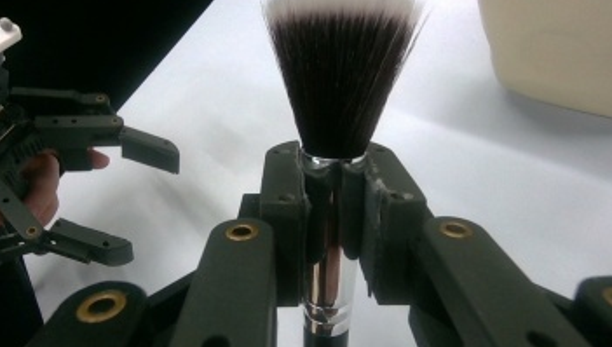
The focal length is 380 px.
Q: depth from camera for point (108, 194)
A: 375 millimetres
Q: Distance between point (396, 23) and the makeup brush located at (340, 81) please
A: 17 millimetres
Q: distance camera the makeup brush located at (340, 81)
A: 89 millimetres
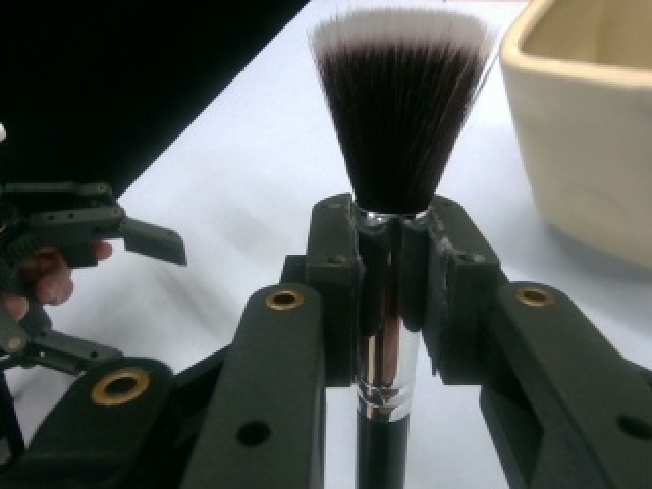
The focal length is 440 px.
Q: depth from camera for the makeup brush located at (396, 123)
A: 87 millimetres
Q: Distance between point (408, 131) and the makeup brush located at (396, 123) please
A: 3 millimetres
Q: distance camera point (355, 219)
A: 100 millimetres
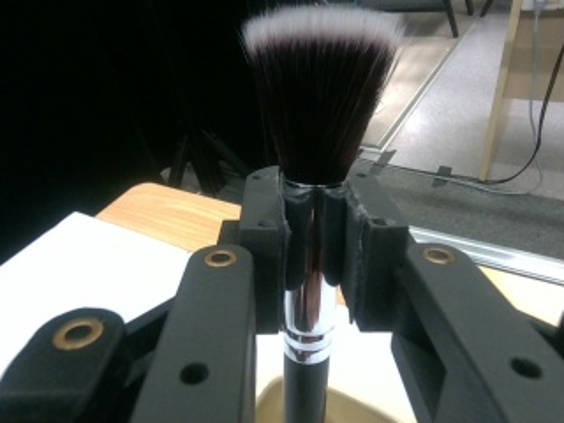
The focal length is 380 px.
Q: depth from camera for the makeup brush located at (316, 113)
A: 87 millimetres
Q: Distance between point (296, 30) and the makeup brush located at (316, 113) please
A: 18 millimetres
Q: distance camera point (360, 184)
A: 102 millimetres
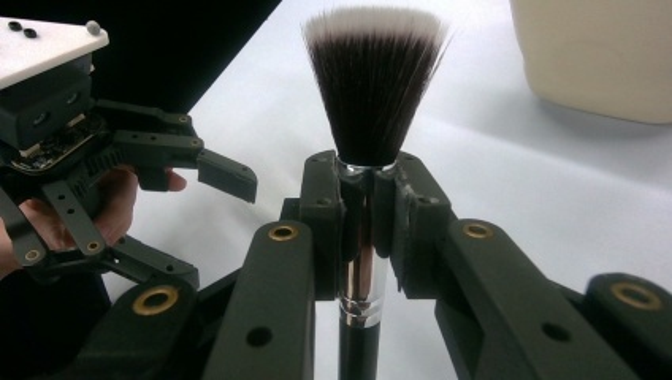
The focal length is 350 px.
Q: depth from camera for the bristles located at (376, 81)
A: 86 millimetres
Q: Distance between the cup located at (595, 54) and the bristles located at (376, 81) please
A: 121 millimetres
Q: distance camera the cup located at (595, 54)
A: 145 millimetres
